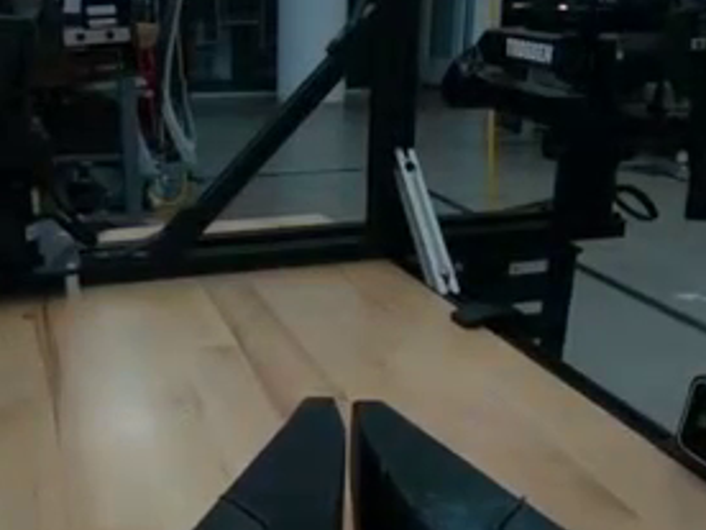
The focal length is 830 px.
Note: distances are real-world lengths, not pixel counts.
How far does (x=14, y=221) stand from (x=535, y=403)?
0.45 m

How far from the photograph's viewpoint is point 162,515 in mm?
410

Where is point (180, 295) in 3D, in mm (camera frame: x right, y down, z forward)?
(-153, 27, 719)

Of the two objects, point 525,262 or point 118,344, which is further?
point 525,262

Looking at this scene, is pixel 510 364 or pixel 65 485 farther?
pixel 510 364

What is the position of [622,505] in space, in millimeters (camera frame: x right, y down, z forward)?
(140, 126, 440)

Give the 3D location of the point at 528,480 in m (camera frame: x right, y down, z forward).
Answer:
(0.095, 0.119, 0.460)

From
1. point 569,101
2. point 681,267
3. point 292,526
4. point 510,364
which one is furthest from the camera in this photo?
point 681,267

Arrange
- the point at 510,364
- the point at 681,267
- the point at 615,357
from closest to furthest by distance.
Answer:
the point at 510,364, the point at 615,357, the point at 681,267

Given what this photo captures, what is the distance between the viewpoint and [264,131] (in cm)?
75.5

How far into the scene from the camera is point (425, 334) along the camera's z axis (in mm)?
655

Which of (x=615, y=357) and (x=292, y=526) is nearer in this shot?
(x=292, y=526)

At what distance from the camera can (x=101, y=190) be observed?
3217 mm

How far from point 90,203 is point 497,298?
2644 millimetres

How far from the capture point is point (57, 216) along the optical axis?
73.7 centimetres

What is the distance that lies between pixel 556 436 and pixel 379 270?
326 millimetres

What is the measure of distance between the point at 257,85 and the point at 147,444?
5.21m

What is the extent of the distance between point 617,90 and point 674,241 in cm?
340.2

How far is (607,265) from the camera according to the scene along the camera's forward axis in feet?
12.02

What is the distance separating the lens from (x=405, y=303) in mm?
718

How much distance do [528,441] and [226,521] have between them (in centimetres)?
45.4

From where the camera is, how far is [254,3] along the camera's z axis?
5.34 meters

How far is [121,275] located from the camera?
74.4 centimetres
